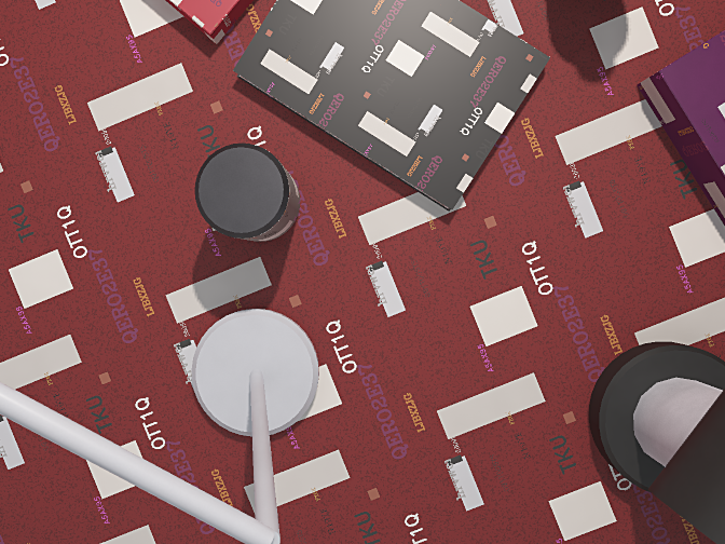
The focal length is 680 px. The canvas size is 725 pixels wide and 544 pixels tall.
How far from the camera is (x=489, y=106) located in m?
0.608

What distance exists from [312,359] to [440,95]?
0.867 ft

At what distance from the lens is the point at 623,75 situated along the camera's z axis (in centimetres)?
62.9

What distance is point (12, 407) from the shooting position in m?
0.293

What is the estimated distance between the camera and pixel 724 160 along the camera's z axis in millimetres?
584

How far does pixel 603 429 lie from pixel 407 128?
1.036 ft

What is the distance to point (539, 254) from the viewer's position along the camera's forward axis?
24.88 inches

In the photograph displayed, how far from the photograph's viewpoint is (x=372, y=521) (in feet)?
2.086

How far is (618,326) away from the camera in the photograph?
634mm

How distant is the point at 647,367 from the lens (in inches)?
23.61

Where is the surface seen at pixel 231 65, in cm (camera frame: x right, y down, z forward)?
(-12.2, -19.3, 62.6)

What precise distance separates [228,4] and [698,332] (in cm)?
52.0

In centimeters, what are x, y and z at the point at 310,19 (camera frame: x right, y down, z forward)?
(-4.7, -22.6, 60.5)

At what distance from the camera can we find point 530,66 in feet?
1.993

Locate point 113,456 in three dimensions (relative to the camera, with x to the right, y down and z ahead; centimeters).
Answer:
(-11.4, 8.4, 30.5)

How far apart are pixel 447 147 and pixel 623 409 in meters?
0.277

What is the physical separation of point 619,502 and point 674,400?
0.458 feet

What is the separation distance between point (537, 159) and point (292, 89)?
23.3 centimetres
